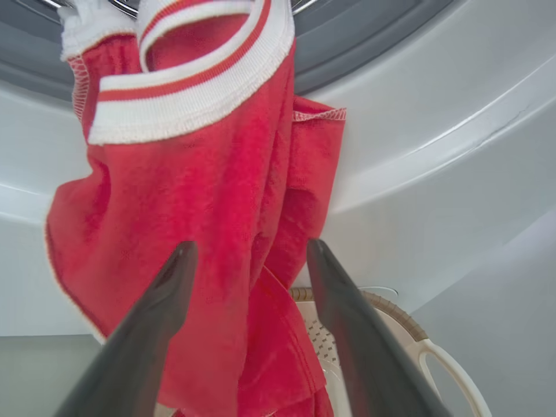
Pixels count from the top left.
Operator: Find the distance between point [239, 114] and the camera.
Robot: Somewhere near 0.138 meters.
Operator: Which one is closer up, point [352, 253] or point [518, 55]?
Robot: Pretty sure it's point [518, 55].
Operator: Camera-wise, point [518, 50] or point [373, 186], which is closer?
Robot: Closer: point [518, 50]
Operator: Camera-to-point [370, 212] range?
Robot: Looks like 0.213 meters.
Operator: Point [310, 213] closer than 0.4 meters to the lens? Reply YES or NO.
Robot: YES
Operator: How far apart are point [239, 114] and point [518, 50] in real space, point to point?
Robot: My estimate is 0.143 meters.
